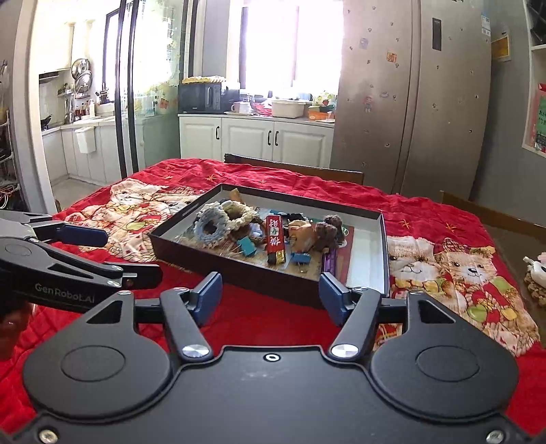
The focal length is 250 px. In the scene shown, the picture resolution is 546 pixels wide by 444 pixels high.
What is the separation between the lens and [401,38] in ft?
3.215

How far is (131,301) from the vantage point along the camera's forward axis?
75 mm

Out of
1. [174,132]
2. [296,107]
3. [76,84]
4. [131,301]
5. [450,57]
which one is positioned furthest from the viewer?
[76,84]

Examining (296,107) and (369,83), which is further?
(296,107)

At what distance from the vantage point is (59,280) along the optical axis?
90mm

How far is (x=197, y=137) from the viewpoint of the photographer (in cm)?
205.9

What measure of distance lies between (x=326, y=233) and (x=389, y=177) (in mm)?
1170

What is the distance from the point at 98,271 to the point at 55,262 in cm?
2.9

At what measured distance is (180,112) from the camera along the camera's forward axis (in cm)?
205.5

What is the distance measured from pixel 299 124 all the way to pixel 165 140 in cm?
126.1

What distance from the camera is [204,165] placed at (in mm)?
708

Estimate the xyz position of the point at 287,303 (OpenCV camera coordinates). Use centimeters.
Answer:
(1.9, 10.3, 28.6)

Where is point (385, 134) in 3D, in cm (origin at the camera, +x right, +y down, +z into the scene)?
(62.6, -44.3, 125.1)

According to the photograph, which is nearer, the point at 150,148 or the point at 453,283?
the point at 453,283

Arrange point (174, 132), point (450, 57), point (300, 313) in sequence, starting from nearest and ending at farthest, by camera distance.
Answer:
point (300, 313)
point (450, 57)
point (174, 132)

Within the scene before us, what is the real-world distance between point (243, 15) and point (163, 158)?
5.256ft

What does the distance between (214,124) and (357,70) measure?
122.5 cm

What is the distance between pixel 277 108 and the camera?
1.833 metres

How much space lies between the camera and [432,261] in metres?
0.361

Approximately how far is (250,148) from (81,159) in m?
2.335

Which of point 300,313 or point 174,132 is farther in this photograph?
point 174,132

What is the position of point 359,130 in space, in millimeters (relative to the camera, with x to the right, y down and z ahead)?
(489, -467, 1296)

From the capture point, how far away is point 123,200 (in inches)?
19.82
